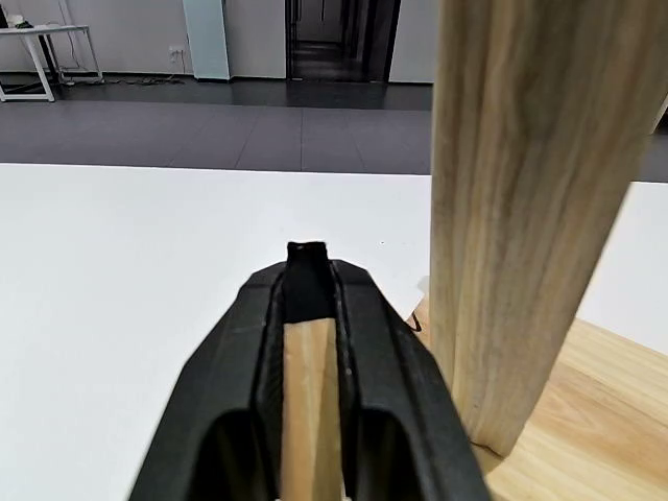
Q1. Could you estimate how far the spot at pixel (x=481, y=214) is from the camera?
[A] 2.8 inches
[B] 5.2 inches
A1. A

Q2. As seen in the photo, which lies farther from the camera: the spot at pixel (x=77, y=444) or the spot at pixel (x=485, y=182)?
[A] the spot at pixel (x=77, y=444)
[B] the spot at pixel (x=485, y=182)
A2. A

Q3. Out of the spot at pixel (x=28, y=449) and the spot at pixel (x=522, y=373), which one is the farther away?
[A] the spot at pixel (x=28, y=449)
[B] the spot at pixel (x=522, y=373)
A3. A

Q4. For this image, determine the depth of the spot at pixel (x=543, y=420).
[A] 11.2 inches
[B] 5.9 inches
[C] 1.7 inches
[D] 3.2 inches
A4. B

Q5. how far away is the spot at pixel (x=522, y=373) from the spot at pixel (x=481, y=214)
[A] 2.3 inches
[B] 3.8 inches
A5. A

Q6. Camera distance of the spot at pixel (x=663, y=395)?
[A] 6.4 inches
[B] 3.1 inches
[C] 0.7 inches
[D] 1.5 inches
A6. A

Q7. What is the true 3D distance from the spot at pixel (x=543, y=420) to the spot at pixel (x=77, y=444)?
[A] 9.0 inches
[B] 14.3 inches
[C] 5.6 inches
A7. A

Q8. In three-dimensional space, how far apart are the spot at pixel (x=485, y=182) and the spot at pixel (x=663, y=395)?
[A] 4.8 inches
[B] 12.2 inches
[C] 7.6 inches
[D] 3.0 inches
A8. C

